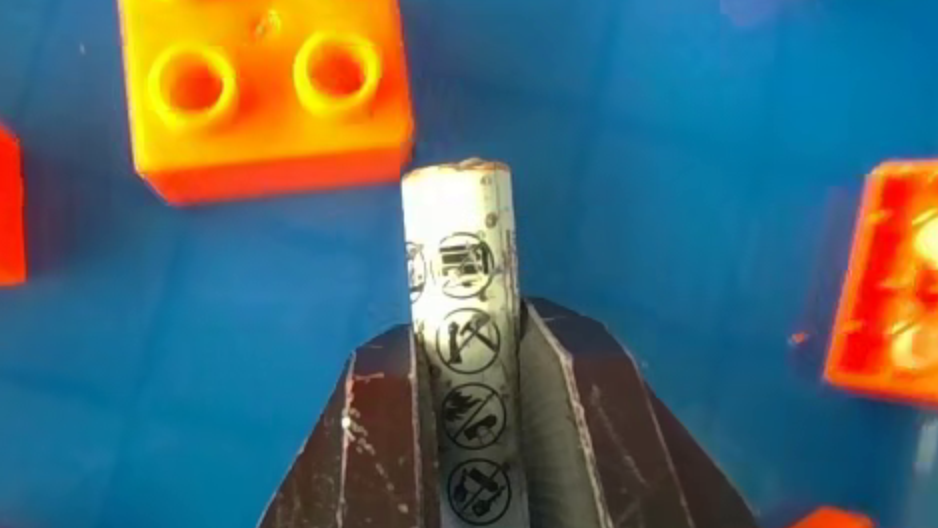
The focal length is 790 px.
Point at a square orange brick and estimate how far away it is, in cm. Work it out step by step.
Pixel: (265, 11)
Edges: (125, 56), (402, 30)
Apparent span = √((402 − 125)² + (56 − 30)²) = 278 px
Physical span ≈ 3.1 cm
Depth = focal length × physical span ÷ apparent span = 790 × 3.1 ÷ 278 = 8.8 cm
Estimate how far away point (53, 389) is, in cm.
10.3
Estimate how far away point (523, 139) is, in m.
0.110
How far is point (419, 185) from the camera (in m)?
0.097
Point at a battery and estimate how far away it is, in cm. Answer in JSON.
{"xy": [465, 425], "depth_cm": 9.5}
